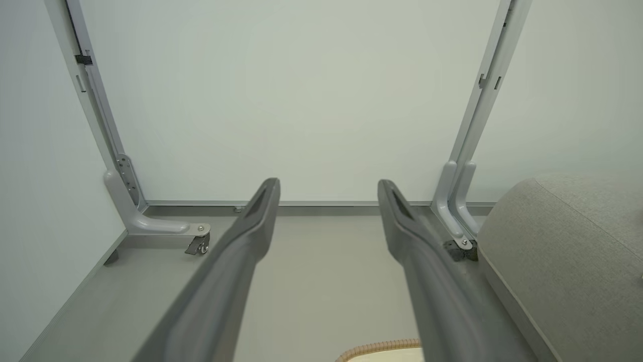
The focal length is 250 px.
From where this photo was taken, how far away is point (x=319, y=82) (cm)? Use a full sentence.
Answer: The depth at point (x=319, y=82) is 64.0 cm.
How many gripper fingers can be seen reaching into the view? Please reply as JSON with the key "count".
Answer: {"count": 2}
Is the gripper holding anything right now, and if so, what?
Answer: Nothing, it's empty
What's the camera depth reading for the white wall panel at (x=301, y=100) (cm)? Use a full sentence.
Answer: The z-distance from the camera to the white wall panel at (x=301, y=100) is 66.1 cm.
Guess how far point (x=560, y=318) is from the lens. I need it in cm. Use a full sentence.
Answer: The z-distance from the camera to point (x=560, y=318) is 41.8 cm.
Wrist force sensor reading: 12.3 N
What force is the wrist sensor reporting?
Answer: The wrist force sensor is reporting 12.3 N.
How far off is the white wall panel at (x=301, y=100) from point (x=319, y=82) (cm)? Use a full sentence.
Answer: The segment joining point (x=319, y=82) and the white wall panel at (x=301, y=100) has a length of 6.6 cm.
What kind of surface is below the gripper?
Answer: A plain, smooth grey floor
